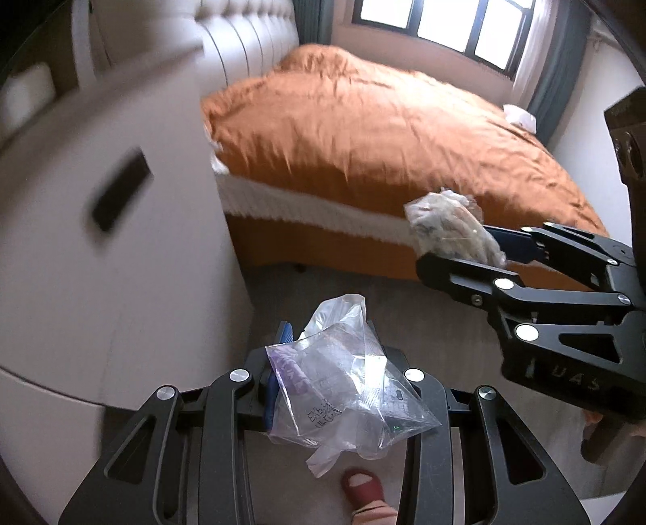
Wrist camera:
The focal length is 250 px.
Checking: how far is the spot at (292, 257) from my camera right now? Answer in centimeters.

That's 76.4 cm.

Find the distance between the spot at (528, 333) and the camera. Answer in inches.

2.3 in or so.

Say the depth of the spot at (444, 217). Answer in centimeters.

The depth is 11.5 cm.

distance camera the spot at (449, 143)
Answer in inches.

25.1 in.

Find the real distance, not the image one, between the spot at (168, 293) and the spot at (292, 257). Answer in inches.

20.8 in

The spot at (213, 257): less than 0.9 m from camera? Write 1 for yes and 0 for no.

1

